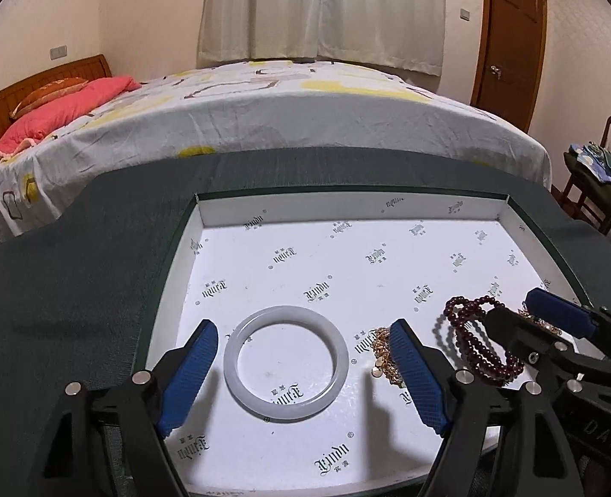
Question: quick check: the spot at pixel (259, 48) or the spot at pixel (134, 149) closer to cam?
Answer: The spot at pixel (134, 149)

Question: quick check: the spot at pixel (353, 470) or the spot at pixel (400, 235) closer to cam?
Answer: The spot at pixel (353, 470)

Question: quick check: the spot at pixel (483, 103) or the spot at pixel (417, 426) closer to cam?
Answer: The spot at pixel (417, 426)

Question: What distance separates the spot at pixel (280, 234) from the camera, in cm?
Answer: Around 22.1 centimetres

